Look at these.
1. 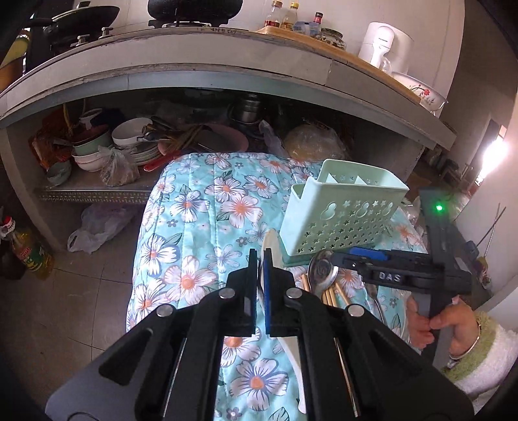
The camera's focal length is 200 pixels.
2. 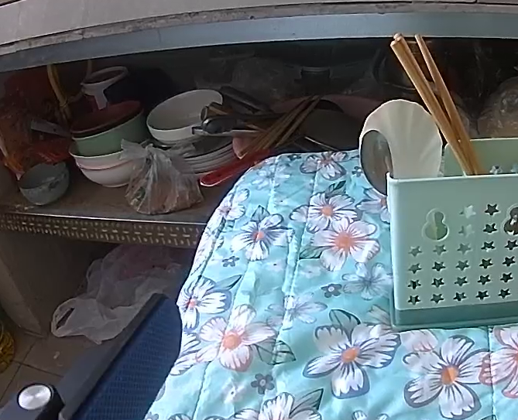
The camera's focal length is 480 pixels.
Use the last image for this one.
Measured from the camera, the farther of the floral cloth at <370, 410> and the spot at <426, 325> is the spot at <426, 325>.
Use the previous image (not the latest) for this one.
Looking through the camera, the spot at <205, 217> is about 11.9 inches away.
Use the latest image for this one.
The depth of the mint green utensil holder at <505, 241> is 12.4 inches.
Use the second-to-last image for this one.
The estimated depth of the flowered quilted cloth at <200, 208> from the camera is 12.4 inches.
